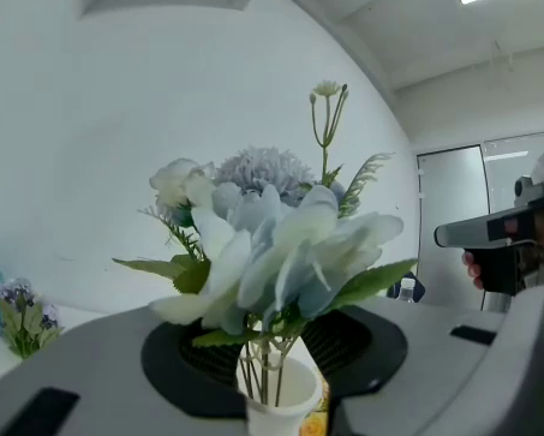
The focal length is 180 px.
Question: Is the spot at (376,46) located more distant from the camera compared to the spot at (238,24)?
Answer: Yes.

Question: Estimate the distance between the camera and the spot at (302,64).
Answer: The spot at (302,64) appears at a camera distance of 743 millimetres.

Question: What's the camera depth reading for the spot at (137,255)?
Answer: The camera is separated from the spot at (137,255) by 408 millimetres.

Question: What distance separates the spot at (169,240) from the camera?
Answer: Along the camera's viewing axis, the spot at (169,240) is 456 millimetres out.

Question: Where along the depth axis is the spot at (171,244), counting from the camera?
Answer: The spot at (171,244) appears at a camera distance of 460 millimetres.

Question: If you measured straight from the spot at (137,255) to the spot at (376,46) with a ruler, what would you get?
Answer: The spot at (376,46) lies at a distance from the spot at (137,255) of about 3116 millimetres.

